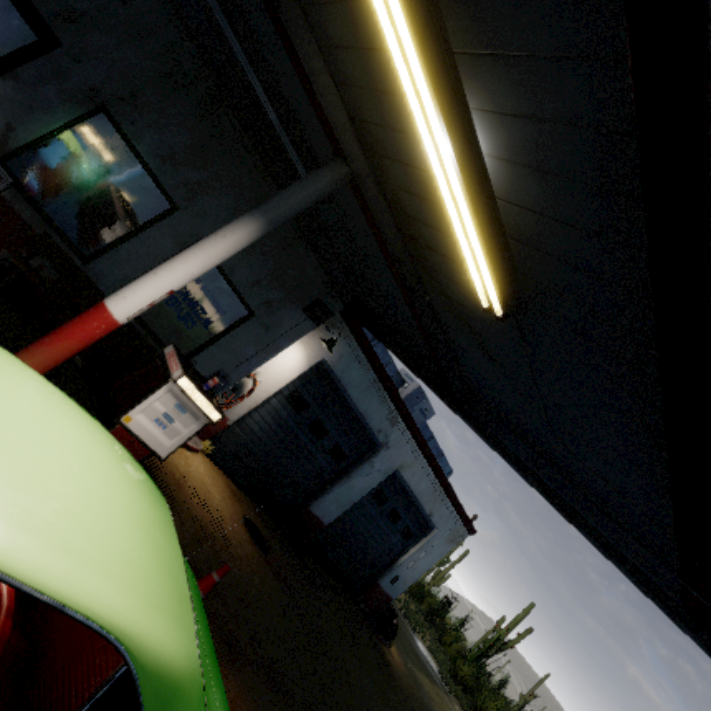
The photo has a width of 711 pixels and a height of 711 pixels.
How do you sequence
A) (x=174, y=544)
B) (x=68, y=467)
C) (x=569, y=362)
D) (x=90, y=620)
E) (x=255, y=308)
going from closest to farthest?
(x=90, y=620), (x=68, y=467), (x=174, y=544), (x=569, y=362), (x=255, y=308)

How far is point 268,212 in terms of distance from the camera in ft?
16.2

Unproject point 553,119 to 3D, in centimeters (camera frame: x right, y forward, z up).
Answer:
(100, 246, 118)

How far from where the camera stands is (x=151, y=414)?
5.21m

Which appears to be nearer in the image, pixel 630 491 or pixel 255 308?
pixel 630 491

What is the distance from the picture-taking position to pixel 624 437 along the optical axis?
4053 millimetres

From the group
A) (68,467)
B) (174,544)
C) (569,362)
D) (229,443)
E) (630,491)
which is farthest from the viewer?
(229,443)

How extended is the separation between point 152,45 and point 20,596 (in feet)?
22.2

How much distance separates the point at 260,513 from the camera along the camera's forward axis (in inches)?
514

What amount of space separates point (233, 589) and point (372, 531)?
807 centimetres

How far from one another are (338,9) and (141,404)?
3747 millimetres

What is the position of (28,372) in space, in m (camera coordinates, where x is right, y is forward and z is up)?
(-1.71, 3.02, -0.07)

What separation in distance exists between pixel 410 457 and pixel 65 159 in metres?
10.8

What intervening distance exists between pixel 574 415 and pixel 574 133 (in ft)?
9.57

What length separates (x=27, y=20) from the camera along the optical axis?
21.5 ft

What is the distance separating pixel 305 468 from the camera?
1362cm

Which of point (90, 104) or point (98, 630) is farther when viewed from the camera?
point (90, 104)

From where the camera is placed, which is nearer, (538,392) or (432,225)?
(432,225)

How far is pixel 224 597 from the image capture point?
792 centimetres

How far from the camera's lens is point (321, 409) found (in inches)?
509

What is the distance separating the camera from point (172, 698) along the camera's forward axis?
2735 mm

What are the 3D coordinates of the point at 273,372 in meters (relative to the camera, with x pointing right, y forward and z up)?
(-1.68, 11.65, -0.31)

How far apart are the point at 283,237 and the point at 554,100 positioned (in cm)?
729
